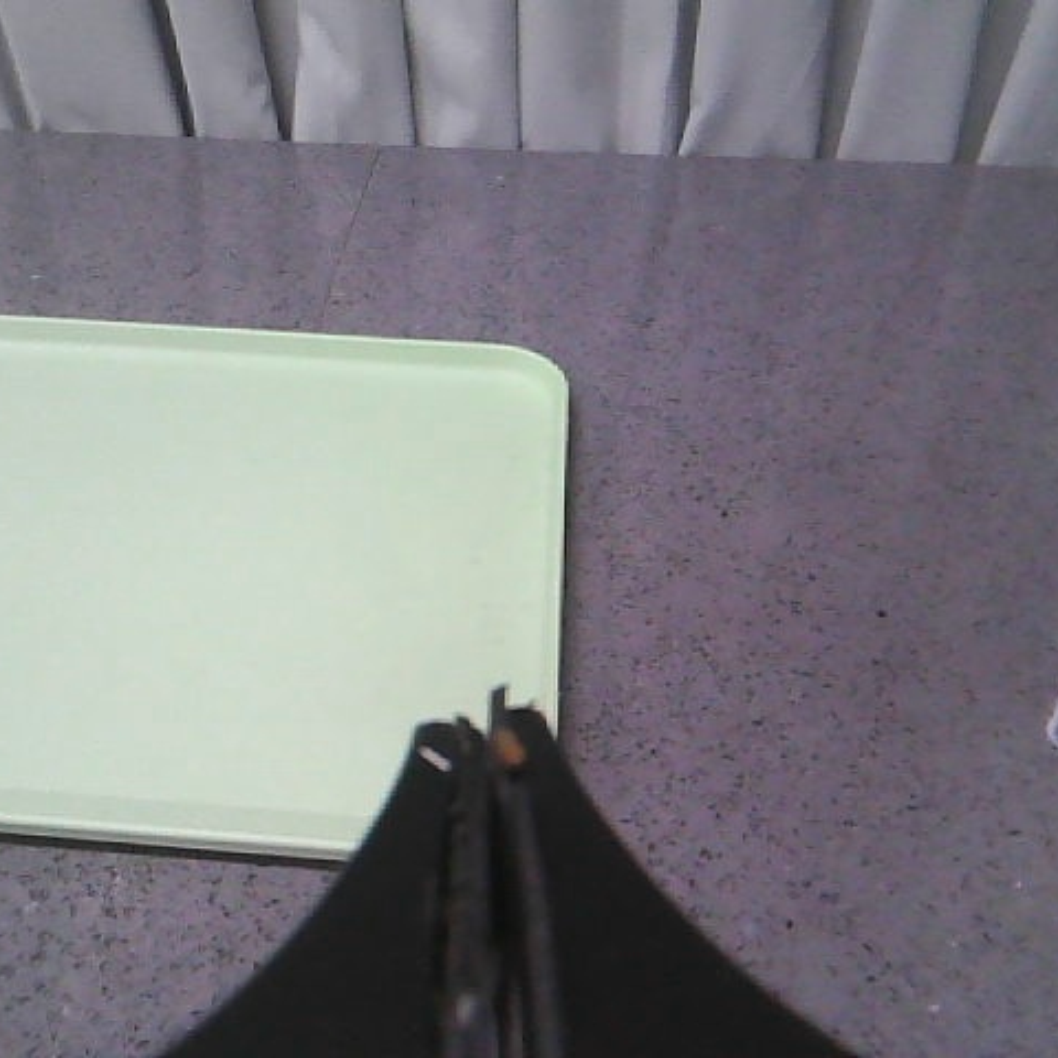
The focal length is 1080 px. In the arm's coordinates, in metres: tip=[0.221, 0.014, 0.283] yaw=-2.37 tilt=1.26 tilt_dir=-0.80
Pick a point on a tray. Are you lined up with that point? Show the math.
Tray: pixel (113, 583)
Going straight down, the gripper lands: below the picture
Offset right in the picture ≈ -0.131 m
Offset up in the picture ≈ 0.215 m
Picture right, in the arm's axes = (cos(yaw), sin(yaw)) = (cos(-2.37), sin(-2.37)) = (-0.717, -0.697)
Picture up, in the arm's axes = (-sin(yaw), cos(yaw)) = (0.697, -0.717)
Move = offset right * picture right + offset up * picture up = -0.131 * (-0.717, -0.697) + 0.215 * (0.697, -0.717) = (0.244, -0.063) m
New position = tip + move = (0.221, 0.014) + (0.244, -0.063) = (0.465, -0.049) m
Length of the move = sqrt(0.244^2 + (-0.063)^2) = 0.252 m
Lined up (within 0.02 m)? 0.252 >= 0.02, so no
